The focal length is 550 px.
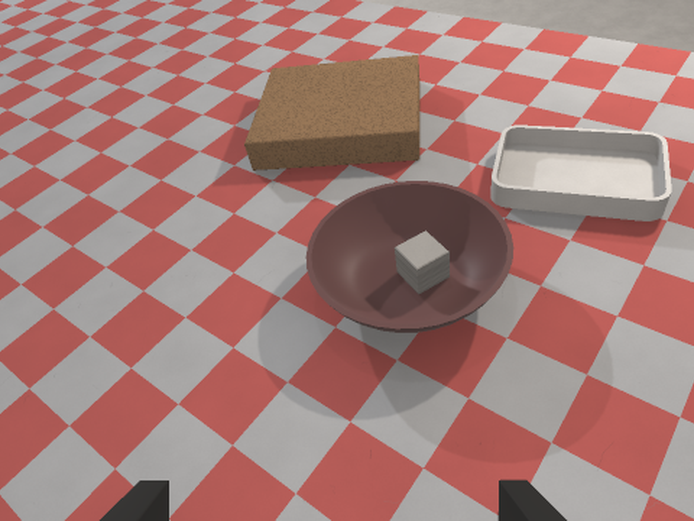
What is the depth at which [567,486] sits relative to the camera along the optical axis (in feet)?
0.732

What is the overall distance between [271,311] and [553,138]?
217mm

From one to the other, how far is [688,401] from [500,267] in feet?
0.324

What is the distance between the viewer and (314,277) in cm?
28.4

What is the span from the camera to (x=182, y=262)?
347mm

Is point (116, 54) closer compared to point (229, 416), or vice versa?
point (229, 416)

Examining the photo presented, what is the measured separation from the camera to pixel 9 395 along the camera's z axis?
0.294 metres

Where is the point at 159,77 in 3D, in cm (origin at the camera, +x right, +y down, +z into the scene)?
(-18.0, -17.5, 53.1)

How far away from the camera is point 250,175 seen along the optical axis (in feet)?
1.312

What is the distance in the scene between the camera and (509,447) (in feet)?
0.779

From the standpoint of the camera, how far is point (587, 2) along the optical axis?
1861mm

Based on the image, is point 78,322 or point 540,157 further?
point 540,157

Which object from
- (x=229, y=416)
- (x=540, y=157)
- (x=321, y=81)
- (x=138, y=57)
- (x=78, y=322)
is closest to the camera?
(x=229, y=416)

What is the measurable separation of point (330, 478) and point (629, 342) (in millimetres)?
154

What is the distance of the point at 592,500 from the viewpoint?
219 mm

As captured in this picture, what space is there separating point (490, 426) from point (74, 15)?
0.703 meters

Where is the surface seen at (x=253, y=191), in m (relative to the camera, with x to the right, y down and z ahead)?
(-0.065, -0.048, 0.386)

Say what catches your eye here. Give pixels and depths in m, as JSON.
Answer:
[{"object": "box", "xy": [337, 115], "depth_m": 0.394}, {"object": "block", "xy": [422, 262], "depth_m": 0.284}, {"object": "tray", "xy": [583, 170], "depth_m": 0.349}, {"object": "bowl", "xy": [369, 262], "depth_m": 0.318}]
